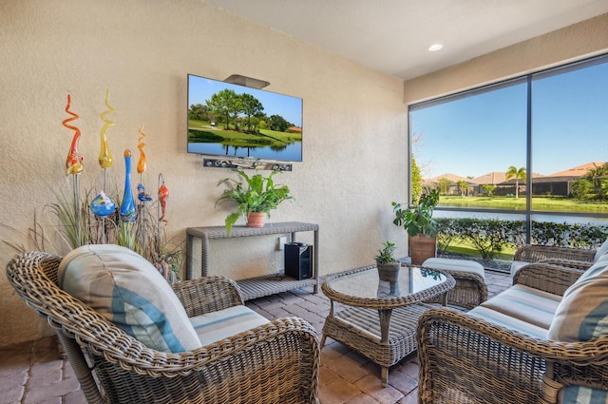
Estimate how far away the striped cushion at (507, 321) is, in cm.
150.2
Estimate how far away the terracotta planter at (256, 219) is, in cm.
301.8
